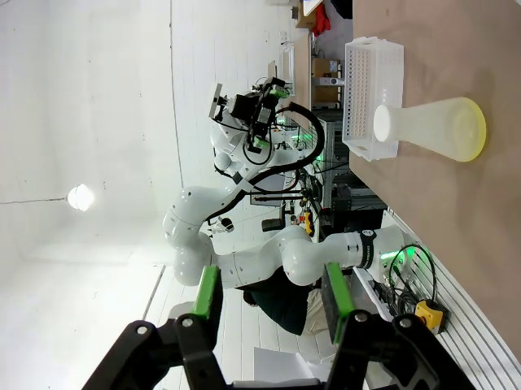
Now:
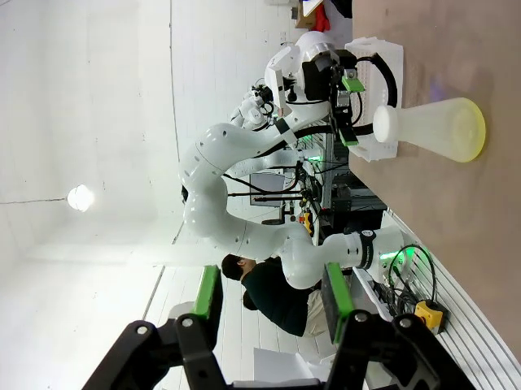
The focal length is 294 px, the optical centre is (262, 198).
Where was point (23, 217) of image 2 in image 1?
[23, 217]
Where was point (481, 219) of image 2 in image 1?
[481, 219]
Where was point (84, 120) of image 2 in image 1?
[84, 120]
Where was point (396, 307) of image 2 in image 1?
[396, 307]
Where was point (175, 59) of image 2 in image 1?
[175, 59]
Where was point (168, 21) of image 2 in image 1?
[168, 21]
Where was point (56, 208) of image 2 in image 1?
[56, 208]
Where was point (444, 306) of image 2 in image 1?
[444, 306]
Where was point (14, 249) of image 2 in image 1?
[14, 249]
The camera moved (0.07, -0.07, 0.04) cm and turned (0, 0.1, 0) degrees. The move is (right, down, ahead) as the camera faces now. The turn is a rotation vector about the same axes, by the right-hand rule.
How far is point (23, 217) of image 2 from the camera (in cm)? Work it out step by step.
In image 1: (23, 217)
Lens distortion: too large to triangulate
Depth ≈ 354.3 cm
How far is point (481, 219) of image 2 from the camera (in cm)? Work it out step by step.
In image 1: (481, 219)
Lens distortion: too large to triangulate
Depth ≈ 36.8 cm
